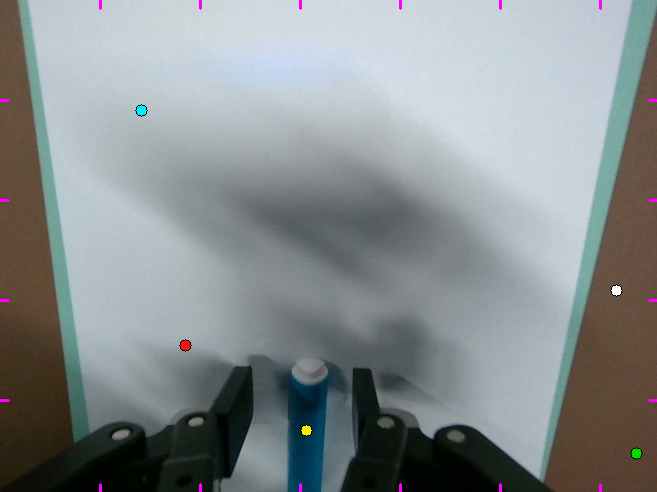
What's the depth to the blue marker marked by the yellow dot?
Approx. 0.16 m.
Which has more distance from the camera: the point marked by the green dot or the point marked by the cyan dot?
The point marked by the green dot.
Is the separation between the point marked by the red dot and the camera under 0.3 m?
Yes.
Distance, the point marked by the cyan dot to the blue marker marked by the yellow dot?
Approx. 0.14 m.
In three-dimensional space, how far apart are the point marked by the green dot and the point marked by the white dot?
Approx. 0.08 m.
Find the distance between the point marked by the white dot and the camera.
Approx. 0.16 m.
